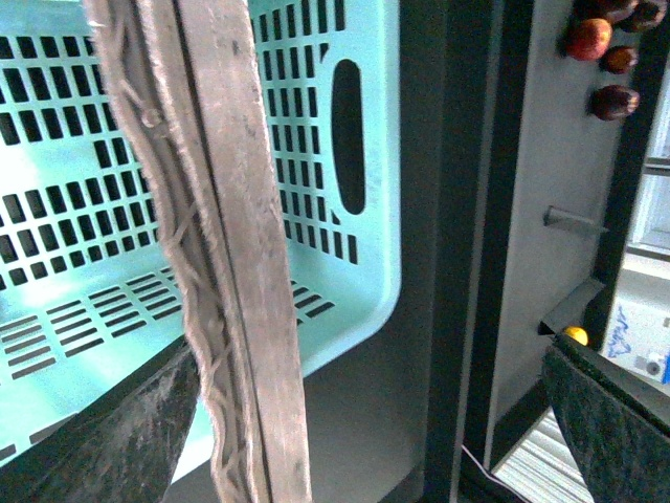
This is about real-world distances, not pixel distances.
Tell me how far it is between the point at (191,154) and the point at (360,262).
24.8 centimeters

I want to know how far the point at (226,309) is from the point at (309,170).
About 26.3 centimeters, straight-line.

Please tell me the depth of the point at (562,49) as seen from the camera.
Somewhere near 79.4 centimeters.

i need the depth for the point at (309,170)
It's roughly 33.5 centimeters from the lens.

